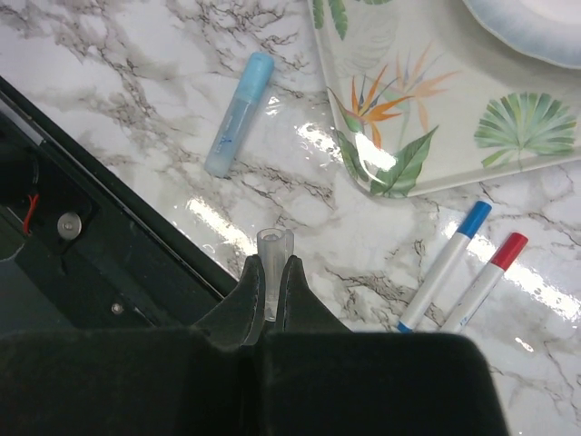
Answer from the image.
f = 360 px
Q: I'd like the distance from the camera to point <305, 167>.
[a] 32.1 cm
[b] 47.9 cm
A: [a] 32.1 cm
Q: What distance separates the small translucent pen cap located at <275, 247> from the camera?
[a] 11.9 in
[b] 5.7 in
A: [b] 5.7 in
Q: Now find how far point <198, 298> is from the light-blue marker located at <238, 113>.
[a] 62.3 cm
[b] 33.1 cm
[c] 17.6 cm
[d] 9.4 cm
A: [c] 17.6 cm
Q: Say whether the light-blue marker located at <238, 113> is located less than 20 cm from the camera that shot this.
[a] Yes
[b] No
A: [b] No
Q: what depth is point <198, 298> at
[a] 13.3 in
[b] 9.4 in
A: [a] 13.3 in
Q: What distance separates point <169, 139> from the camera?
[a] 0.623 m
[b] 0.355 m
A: [b] 0.355 m
